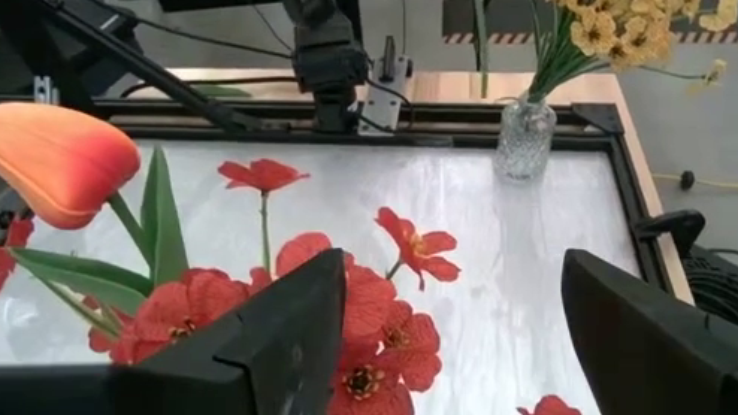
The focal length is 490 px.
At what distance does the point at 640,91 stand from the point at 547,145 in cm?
180.7

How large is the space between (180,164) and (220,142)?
6.2cm

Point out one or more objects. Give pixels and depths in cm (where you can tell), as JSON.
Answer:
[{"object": "clear vase", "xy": [526, 141]}, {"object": "orange bloom", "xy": [60, 157], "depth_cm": 15.2}]

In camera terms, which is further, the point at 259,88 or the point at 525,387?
the point at 259,88

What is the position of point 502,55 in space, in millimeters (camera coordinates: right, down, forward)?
(627, -710, 2196)

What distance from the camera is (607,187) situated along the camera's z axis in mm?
574

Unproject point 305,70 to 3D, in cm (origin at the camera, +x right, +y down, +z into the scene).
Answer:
(-7.4, -16.3, 57.9)

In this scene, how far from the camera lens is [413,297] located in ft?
1.65

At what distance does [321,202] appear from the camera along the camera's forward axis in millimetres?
607

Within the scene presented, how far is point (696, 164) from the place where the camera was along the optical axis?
1.70 metres

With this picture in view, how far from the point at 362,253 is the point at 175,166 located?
0.30 m

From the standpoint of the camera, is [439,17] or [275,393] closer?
[275,393]

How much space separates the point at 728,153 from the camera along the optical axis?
5.650ft

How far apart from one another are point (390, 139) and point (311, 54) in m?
0.15

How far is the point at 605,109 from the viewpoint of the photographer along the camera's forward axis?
2.087ft

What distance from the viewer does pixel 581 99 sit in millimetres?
681

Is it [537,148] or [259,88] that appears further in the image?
[259,88]

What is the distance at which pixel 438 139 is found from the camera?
64.3 cm
